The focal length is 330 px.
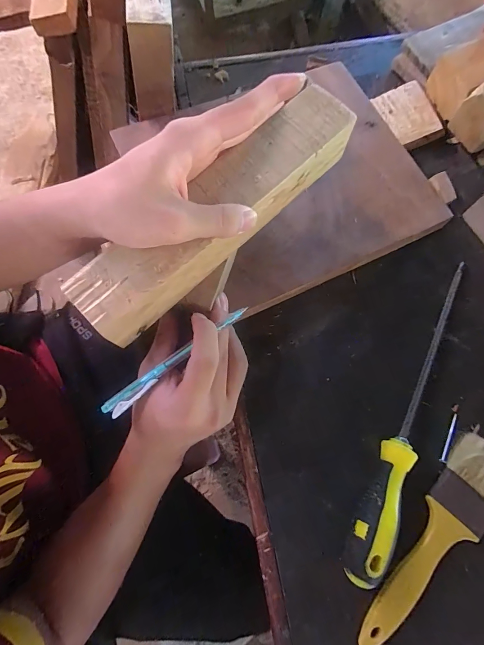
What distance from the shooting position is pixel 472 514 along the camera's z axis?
0.843 feet

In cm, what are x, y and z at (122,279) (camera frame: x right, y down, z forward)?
(-7.8, -2.8, 21.7)

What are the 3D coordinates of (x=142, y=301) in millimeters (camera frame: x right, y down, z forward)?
(-65, -14, 217)

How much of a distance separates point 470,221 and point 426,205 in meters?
0.05

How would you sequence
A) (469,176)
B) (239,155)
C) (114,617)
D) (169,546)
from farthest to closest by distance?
(169,546)
(114,617)
(469,176)
(239,155)

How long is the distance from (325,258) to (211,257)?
4.70 inches

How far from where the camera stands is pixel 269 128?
0.815 feet

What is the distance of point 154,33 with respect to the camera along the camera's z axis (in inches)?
11.06

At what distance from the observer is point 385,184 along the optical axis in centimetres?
32.3

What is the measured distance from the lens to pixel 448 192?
33.3 cm

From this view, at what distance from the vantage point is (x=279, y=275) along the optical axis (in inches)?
11.80

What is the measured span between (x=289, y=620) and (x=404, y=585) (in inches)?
3.59

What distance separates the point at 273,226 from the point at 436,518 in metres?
0.27

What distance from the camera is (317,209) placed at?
1.042ft

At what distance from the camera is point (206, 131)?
0.20 m

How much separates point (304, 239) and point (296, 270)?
0.106ft

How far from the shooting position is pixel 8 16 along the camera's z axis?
15.61 inches

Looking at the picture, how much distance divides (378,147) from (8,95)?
5.188 feet

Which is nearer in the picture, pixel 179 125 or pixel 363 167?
pixel 179 125

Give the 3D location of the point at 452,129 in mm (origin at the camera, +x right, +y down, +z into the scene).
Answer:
(222, -204, 353)

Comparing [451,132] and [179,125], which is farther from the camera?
[451,132]

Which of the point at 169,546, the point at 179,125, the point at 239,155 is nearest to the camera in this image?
the point at 179,125

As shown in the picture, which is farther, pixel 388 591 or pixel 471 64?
pixel 471 64
